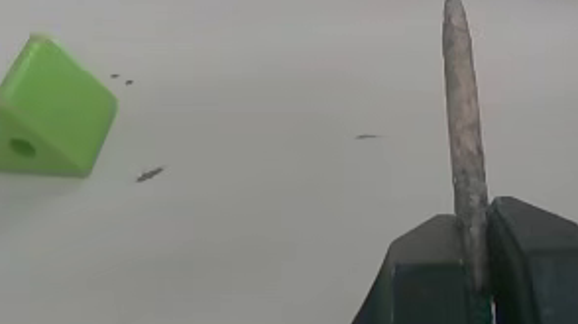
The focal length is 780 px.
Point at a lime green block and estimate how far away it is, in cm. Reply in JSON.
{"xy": [50, 114], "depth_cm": 21.0}
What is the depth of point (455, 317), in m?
0.071
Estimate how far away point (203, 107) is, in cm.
23.6
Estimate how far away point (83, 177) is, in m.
0.219
